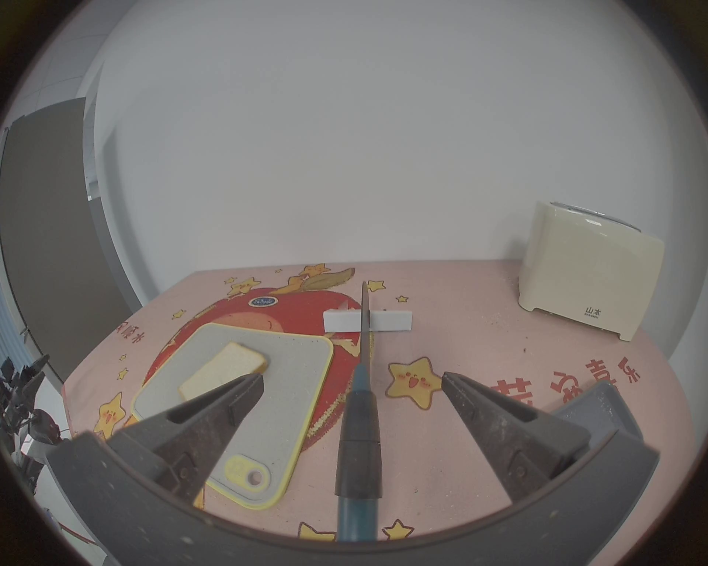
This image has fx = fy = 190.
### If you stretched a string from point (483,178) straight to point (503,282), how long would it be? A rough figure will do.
They're about 22 centimeters apart.

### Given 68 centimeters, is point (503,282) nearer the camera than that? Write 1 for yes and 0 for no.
1

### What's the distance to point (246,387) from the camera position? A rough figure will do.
7 centimeters.

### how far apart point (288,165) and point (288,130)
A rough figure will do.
The distance is about 8 centimeters.

